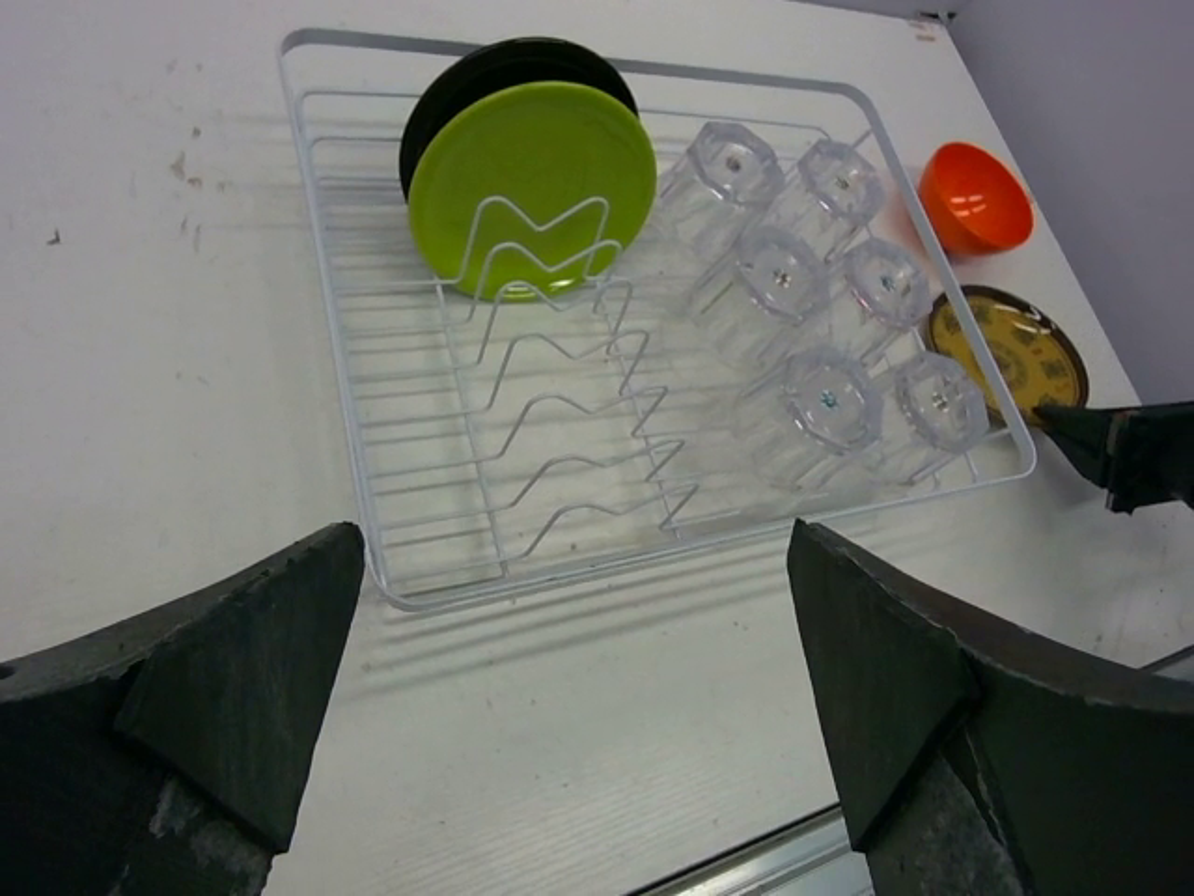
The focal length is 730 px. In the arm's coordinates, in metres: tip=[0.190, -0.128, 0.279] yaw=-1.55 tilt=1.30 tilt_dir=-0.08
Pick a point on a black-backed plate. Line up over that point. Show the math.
Black-backed plate: pixel (519, 60)
Where the gripper would land: (413, 710)
Error right in the image: about 0.004 m
Error up in the image: about 0.311 m
Image right, in the arm's axes = (cos(yaw), sin(yaw)) = (cos(-1.55), sin(-1.55)) = (0.021, -1.000)
Image up, in the arm's axes = (-sin(yaw), cos(yaw)) = (1.000, 0.021)
Move = error right * image right + error up * image up = 0.004 * (0.021, -1.000) + 0.311 * (1.000, 0.021) = (0.311, 0.003) m
Goal = tip + move = (0.190, -0.128) + (0.311, 0.003) = (0.501, -0.125) m
Distance to move = sqrt(0.311^2 + 0.003^2) = 0.311 m
Lined up before moving (within 0.02 m)? 0.311 >= 0.02, so no
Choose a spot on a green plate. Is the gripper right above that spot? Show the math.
Green plate: pixel (545, 144)
Where the gripper would land: (413, 710)
Error right in the image: about 0.026 m
Error up in the image: about 0.279 m
Image right, in the arm's axes = (cos(yaw), sin(yaw)) = (cos(-1.55), sin(-1.55)) = (0.021, -1.000)
Image up, in the arm's axes = (-sin(yaw), cos(yaw)) = (1.000, 0.021)
Move = error right * image right + error up * image up = 0.026 * (0.021, -1.000) + 0.279 * (1.000, 0.021) = (0.280, -0.020) m
Goal = tip + move = (0.190, -0.128) + (0.280, -0.020) = (0.470, -0.148) m
Distance to move = sqrt(0.280^2 + (-0.020)^2) = 0.281 m
Lined up (within 0.02 m)? 0.281 >= 0.02, so no
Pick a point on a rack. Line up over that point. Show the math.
Rack: pixel (556, 486)
Where the gripper would land: (413, 710)
Error right in the image: about 0.073 m
Error up in the image: about 0.134 m
Image right, in the arm's axes = (cos(yaw), sin(yaw)) = (cos(-1.55), sin(-1.55)) = (0.021, -1.000)
Image up, in the arm's axes = (-sin(yaw), cos(yaw)) = (1.000, 0.021)
Move = error right * image right + error up * image up = 0.073 * (0.021, -1.000) + 0.134 * (1.000, 0.021) = (0.136, -0.070) m
Goal = tip + move = (0.190, -0.128) + (0.136, -0.070) = (0.326, -0.198) m
Distance to move = sqrt(0.136^2 + (-0.070)^2) = 0.153 m
Lined up before moving (within 0.02 m)? 0.153 >= 0.02, so no
